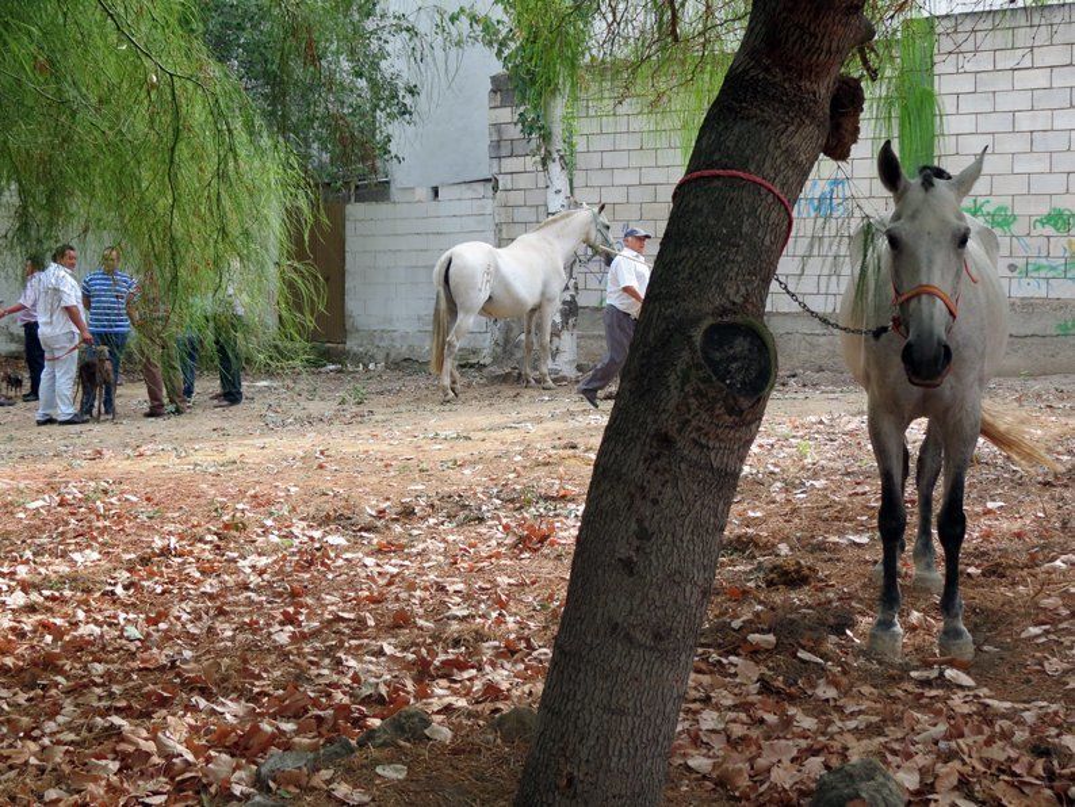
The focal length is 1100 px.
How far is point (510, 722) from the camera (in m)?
3.211
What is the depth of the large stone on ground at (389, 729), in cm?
320.9
